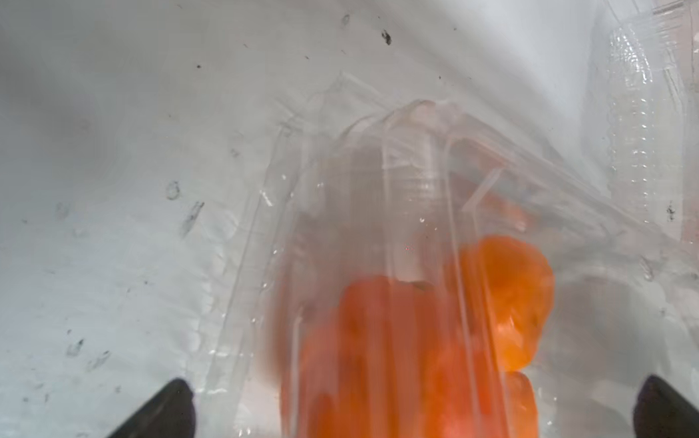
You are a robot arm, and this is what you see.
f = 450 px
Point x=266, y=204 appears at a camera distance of 17.7 cm.
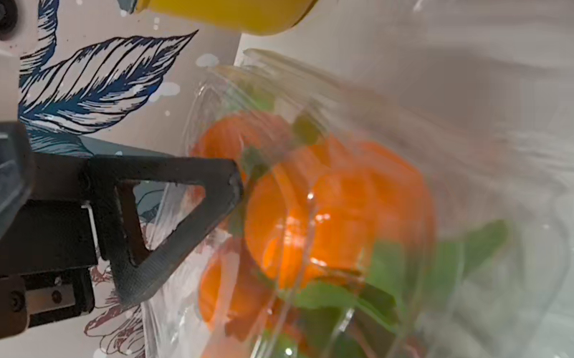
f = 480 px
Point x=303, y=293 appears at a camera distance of 16.9 cm.
